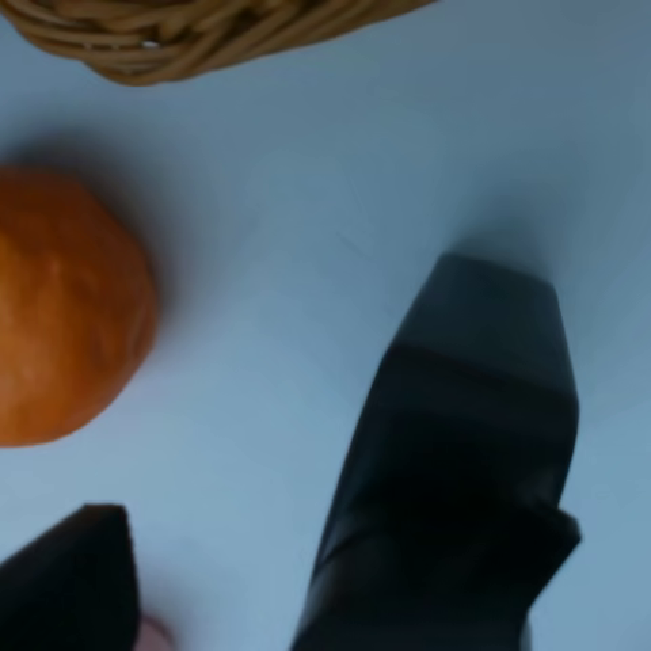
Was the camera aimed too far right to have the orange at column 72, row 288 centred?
yes
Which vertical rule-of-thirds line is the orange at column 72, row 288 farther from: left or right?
right
